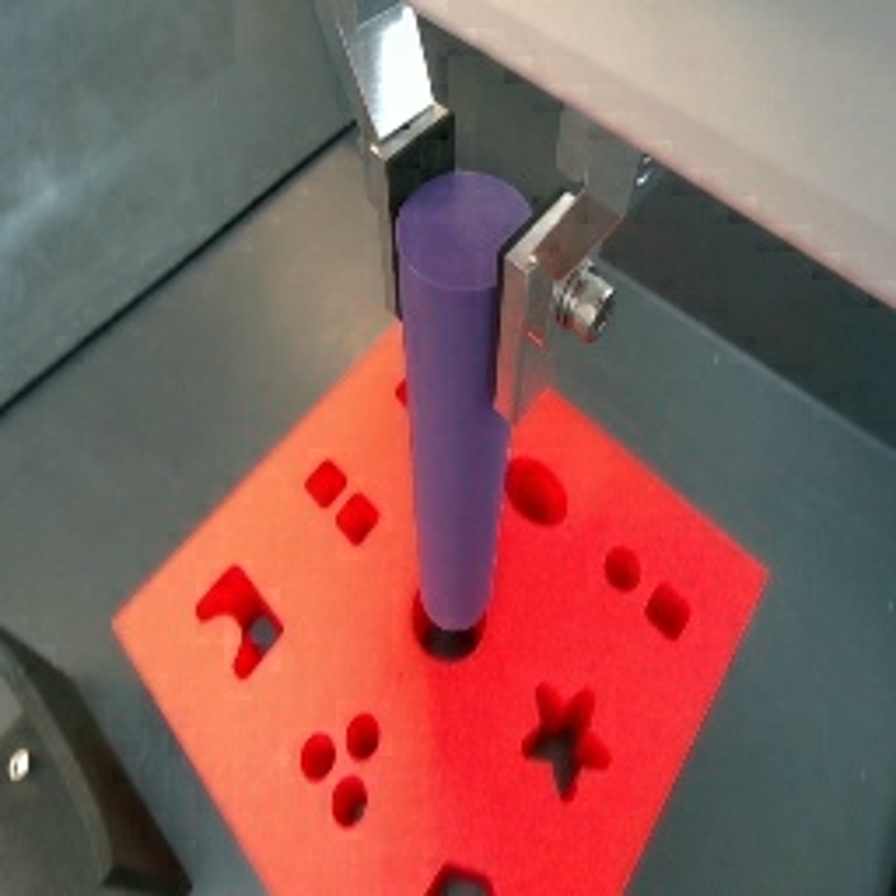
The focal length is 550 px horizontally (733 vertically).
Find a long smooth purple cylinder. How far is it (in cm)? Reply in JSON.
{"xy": [453, 232], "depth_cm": 12.1}
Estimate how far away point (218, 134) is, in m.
0.46
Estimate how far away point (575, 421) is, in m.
0.31
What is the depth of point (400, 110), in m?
0.12
